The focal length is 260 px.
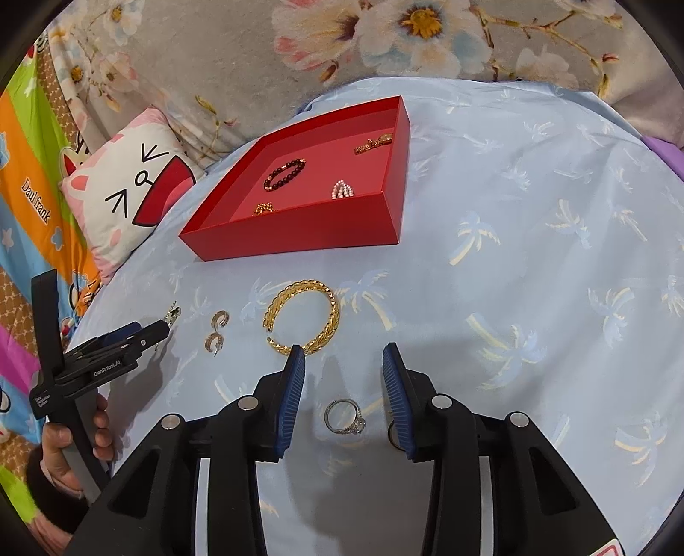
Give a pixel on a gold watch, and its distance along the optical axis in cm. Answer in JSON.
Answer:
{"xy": [372, 145], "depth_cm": 30.6}

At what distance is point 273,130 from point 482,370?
0.573m

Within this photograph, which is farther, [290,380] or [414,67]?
[414,67]

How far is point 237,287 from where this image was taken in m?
0.236

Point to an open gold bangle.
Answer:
[303, 319]

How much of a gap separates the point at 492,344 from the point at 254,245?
0.215 m

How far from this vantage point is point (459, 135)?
0.271 m

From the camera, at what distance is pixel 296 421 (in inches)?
5.43

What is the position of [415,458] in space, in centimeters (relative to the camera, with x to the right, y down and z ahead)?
(2.1, 5.1, 6.5)

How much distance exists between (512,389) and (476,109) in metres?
0.347

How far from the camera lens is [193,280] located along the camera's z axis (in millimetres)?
278

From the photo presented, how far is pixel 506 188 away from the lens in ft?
0.648

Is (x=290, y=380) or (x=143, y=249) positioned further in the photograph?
(x=143, y=249)

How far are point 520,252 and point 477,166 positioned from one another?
5.03 inches

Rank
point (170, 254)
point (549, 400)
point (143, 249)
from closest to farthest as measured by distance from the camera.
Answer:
point (549, 400), point (170, 254), point (143, 249)

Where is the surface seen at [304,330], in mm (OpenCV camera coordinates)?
(-27, 29, 179)

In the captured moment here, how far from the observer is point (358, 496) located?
0.101 metres

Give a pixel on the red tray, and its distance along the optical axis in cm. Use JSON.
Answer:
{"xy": [299, 235], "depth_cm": 21.5}

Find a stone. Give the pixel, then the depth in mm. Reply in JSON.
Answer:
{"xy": [358, 425], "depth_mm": 126}

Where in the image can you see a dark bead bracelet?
(284, 173)

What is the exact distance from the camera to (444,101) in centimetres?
29.3

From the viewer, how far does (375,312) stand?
169 millimetres
